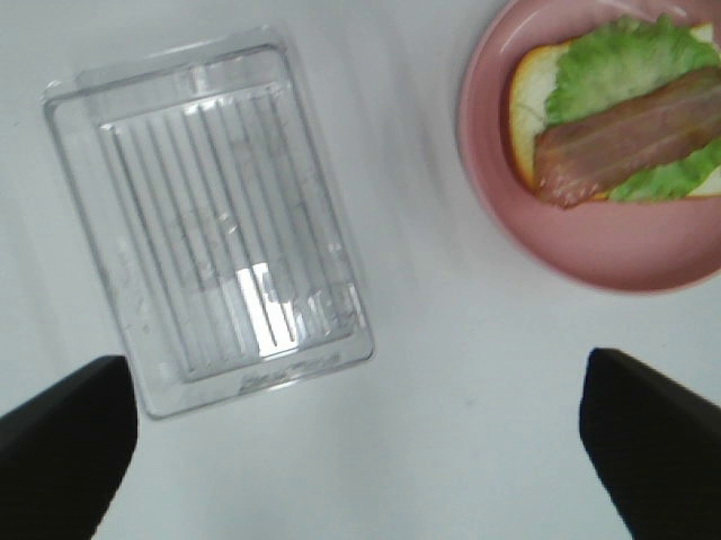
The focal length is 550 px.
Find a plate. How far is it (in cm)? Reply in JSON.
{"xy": [661, 246], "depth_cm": 36.0}
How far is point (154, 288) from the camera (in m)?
0.351
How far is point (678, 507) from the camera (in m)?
0.090
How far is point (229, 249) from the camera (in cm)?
35.4
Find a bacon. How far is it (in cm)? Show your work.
Location: (587, 156)
Edge pixels: (617, 103), (643, 169)
Apparent span = √((643 - 617)² + (169 - 103)²) = 71 px
Actual span ≈ 4.3 cm
Distance = focal length · actual span / apparent span = 550 · 4.3 / 71 = 33.3 cm
